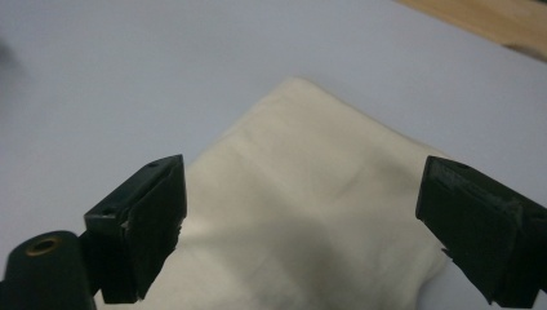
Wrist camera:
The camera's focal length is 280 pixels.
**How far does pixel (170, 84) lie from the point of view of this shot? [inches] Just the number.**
9.3

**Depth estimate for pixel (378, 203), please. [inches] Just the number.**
6.7

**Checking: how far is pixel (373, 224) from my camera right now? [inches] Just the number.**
6.5

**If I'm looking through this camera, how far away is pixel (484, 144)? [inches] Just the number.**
7.1

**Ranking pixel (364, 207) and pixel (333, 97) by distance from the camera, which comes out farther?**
pixel (333, 97)

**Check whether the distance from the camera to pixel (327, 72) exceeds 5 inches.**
Yes

